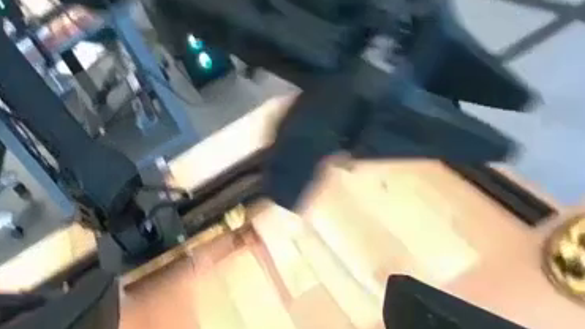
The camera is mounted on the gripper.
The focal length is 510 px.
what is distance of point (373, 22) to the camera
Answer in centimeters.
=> It's 26.2 cm away.
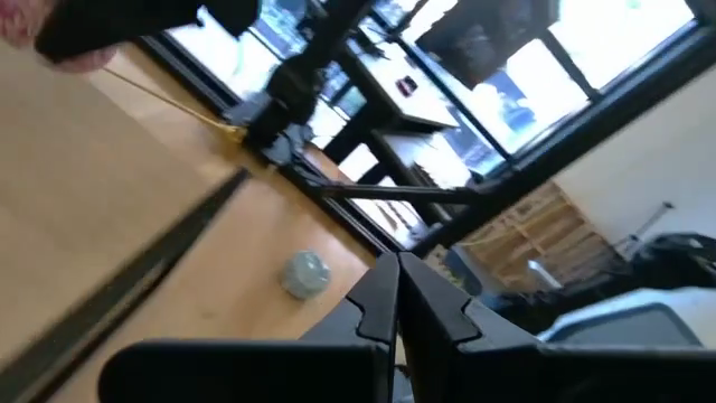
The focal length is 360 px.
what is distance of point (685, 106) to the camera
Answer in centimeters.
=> It's 248.8 cm away.
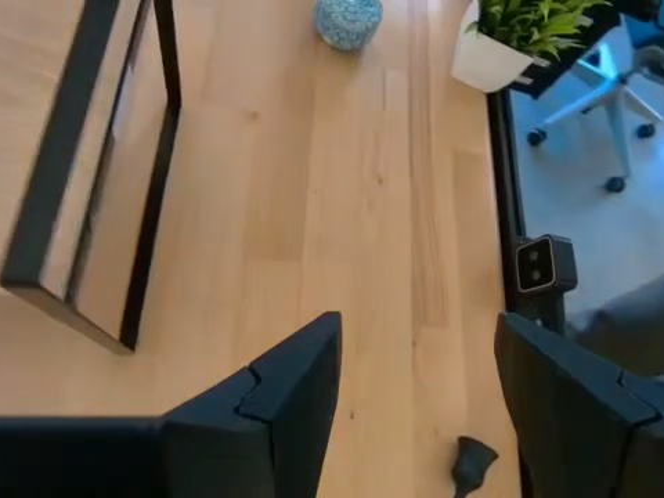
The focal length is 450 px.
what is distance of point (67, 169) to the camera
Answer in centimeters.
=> It's 15.7 cm away.
